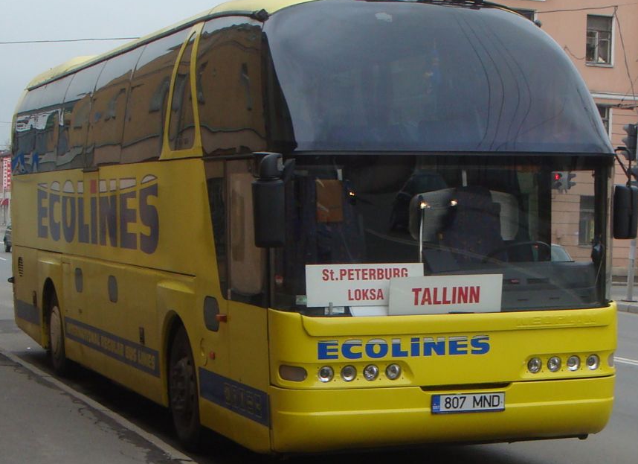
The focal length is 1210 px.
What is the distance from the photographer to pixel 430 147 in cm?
726

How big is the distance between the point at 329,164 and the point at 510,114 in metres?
1.24

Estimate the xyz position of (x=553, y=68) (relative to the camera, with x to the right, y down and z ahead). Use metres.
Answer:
(1.52, -1.06, 7.82)

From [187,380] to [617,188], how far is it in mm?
3352

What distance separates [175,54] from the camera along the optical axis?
30.6 ft

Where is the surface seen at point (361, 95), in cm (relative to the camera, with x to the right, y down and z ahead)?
(26, -82, 726)

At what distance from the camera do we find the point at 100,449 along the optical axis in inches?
320

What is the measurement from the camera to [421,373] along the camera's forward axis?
713 centimetres

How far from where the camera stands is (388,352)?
7064 millimetres

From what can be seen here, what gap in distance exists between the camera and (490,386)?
7.29 metres

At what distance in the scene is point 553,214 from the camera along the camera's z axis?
24.9ft

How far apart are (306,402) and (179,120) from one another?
2.84 metres

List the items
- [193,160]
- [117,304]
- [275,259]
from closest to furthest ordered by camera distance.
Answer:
[275,259]
[193,160]
[117,304]

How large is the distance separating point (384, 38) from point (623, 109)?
118 feet

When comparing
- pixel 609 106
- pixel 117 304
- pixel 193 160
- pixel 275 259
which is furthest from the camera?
pixel 609 106

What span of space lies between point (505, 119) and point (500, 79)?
0.95ft

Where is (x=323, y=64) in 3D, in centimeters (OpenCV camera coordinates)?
(3, -101, 732)

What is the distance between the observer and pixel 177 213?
29.1ft

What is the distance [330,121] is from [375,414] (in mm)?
1742

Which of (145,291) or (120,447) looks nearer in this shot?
(120,447)

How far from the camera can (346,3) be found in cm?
766

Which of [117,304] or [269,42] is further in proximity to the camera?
[117,304]

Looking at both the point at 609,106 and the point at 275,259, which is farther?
the point at 609,106
